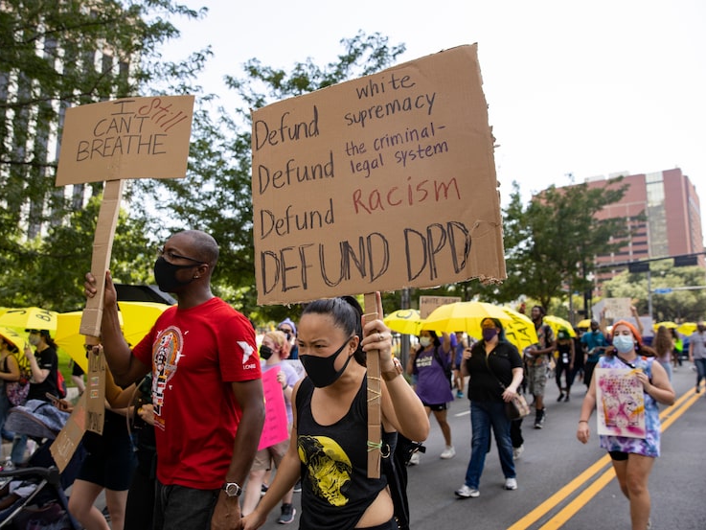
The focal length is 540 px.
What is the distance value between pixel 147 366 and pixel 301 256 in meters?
1.08

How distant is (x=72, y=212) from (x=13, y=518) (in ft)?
23.7

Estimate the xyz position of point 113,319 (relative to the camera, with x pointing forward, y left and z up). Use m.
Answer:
(2.74, 1.22, -0.28)

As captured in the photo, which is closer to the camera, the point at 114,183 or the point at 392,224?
the point at 392,224

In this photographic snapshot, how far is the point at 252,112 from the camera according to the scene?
2661mm

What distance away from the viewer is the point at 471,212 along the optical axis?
7.22 feet

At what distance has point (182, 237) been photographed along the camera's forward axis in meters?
2.67

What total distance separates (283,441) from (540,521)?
2512 millimetres

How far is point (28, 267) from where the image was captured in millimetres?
9831

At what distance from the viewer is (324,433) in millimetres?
2324

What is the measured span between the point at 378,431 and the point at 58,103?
9.49 m

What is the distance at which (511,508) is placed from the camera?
5411mm

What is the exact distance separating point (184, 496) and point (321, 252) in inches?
48.0

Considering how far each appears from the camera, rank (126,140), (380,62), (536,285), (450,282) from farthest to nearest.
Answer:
(536,285), (380,62), (126,140), (450,282)

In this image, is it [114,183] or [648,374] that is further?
[648,374]

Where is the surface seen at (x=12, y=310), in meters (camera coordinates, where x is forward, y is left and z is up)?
(7.11, 4.51, -0.60)

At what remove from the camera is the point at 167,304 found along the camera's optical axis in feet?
15.7

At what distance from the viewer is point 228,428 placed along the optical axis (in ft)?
8.05

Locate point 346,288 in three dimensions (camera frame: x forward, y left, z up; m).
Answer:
(2.35, 0.03, -0.10)

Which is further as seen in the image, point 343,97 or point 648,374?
point 648,374

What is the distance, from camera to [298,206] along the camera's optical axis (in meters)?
2.53

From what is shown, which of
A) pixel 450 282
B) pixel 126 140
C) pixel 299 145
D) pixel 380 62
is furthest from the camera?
pixel 380 62

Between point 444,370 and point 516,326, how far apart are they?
126 cm
